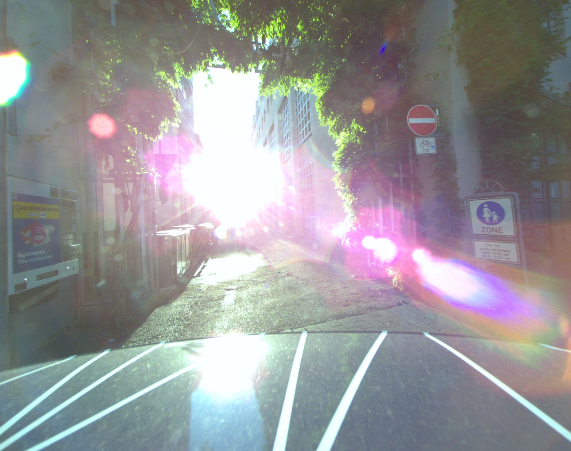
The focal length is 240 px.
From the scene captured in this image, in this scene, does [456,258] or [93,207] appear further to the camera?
[456,258]

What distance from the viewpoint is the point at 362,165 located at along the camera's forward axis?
467 centimetres

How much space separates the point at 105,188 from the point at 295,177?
11.6 metres

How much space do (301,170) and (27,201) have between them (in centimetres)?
1275

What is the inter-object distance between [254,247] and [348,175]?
9.94m

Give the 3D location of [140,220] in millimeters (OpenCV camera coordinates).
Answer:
(-2347, -90, 4107)

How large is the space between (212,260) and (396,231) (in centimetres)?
818

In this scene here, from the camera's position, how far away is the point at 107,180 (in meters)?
4.31

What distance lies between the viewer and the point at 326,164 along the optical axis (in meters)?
9.78

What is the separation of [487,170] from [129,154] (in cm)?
640

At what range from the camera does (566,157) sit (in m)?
7.58

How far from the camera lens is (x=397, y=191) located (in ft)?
17.8

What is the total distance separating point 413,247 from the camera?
16.6 ft

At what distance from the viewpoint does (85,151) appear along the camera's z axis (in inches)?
153

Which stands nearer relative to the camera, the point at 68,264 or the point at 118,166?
the point at 68,264

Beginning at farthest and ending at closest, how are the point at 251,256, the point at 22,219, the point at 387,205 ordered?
the point at 251,256
the point at 387,205
the point at 22,219

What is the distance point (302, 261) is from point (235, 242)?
415 inches

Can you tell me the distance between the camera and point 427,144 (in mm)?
3891

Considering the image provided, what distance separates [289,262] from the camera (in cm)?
888

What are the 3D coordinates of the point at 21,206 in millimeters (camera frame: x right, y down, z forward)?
(-2458, -190, 2447)

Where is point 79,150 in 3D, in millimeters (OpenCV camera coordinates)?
(-3236, -1207, 4003)

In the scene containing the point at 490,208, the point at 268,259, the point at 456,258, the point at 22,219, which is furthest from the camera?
the point at 268,259

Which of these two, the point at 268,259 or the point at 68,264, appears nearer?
the point at 68,264
